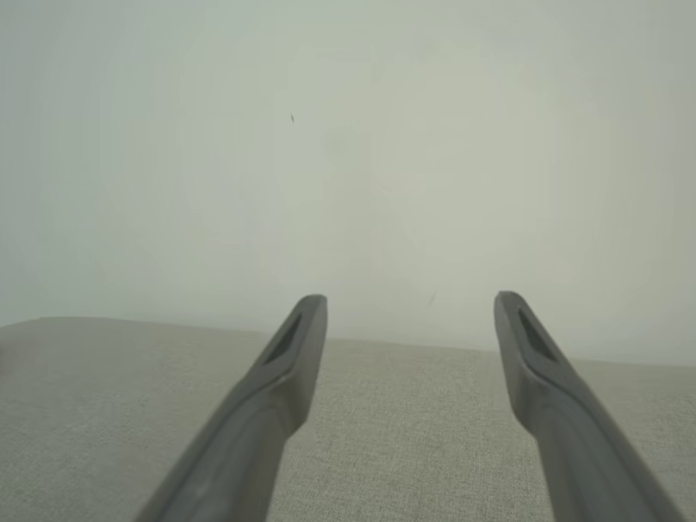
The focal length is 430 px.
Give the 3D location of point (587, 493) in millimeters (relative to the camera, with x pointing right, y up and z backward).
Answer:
(36, -35, -55)

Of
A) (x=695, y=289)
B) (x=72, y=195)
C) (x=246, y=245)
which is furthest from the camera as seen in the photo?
(x=72, y=195)

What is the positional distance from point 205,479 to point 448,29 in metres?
0.544

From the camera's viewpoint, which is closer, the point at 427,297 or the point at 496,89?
the point at 496,89

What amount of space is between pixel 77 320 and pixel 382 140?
1.608 ft

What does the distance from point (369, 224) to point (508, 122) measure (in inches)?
8.77

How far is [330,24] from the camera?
21.56 inches

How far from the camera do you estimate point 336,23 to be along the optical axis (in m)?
0.544

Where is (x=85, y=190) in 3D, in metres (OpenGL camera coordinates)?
(-0.417, 0.111, -0.767)

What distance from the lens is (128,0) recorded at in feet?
2.118

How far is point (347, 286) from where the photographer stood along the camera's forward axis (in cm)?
63.6

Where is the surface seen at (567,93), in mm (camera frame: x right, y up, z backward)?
(250, 195, -461)

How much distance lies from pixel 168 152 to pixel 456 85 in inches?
17.01

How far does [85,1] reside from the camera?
672mm

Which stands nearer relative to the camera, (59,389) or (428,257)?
(59,389)

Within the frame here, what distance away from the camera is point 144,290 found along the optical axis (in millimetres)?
784

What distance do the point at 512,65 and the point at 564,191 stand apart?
15.9 cm

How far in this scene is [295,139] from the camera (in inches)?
23.76

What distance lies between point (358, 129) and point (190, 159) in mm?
264

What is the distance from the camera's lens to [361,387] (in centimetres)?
37.8

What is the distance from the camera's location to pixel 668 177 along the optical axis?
0.438 m

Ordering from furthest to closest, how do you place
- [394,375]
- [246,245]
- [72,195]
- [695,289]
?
[72,195]
[246,245]
[695,289]
[394,375]
